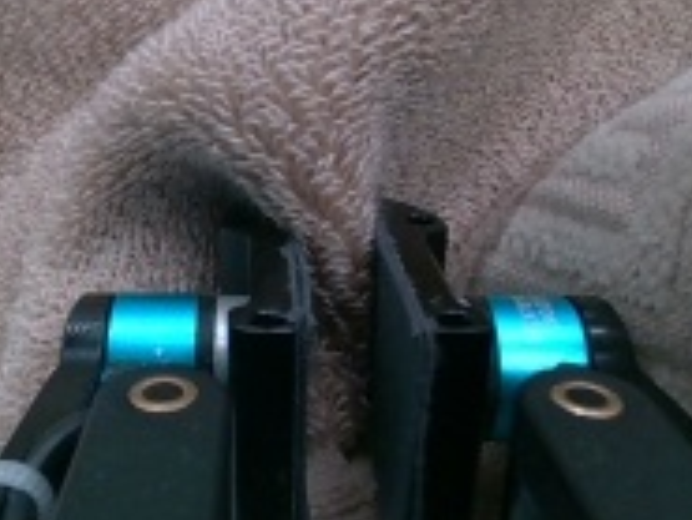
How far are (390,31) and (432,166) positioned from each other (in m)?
0.024

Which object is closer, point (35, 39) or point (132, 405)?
point (132, 405)

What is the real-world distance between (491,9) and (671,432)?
0.053 m

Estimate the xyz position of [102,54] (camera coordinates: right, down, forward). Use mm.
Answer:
(-34, -29, 110)

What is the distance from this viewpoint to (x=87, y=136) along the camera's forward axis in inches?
3.79

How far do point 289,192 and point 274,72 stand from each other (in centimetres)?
1.4

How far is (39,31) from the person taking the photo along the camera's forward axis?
4.56 inches

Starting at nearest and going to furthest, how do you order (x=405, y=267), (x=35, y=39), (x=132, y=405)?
(x=132, y=405)
(x=405, y=267)
(x=35, y=39)

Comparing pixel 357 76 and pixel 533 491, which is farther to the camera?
pixel 357 76

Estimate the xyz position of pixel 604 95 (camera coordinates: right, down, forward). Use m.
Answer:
(0.034, -0.022, 0.113)

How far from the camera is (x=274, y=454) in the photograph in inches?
3.19

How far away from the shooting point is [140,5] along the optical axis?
0.355ft

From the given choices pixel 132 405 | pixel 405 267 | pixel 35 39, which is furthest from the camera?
pixel 35 39

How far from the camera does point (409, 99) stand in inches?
3.94

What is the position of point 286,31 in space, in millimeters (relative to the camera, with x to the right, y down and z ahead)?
(-7, -26, 91)

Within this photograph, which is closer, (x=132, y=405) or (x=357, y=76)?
(x=132, y=405)

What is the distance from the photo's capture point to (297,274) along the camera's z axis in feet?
0.288

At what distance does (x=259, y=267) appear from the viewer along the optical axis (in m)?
0.088

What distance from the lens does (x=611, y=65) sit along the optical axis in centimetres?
11.5

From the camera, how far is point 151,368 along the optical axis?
0.244ft

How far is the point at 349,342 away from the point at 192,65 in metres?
0.038

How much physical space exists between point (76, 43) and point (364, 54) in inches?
1.79

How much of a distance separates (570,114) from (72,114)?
0.069 meters
